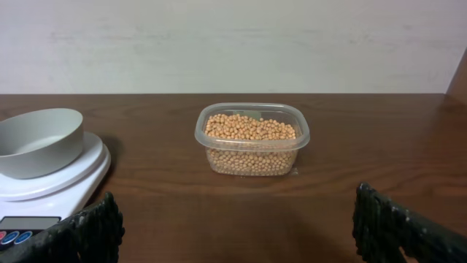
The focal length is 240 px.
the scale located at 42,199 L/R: left
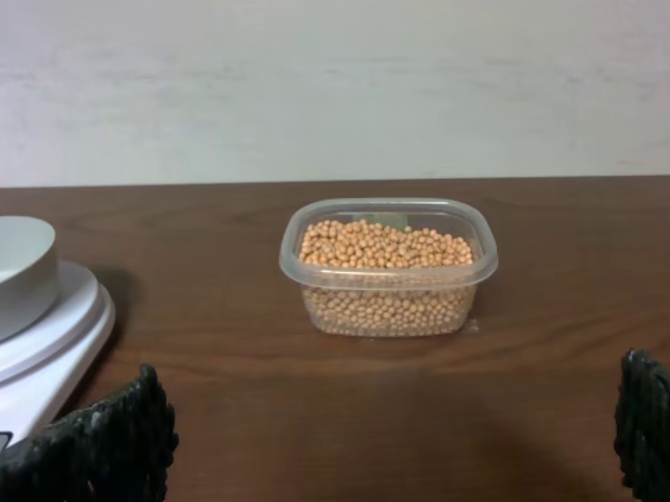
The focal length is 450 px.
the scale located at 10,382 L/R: left
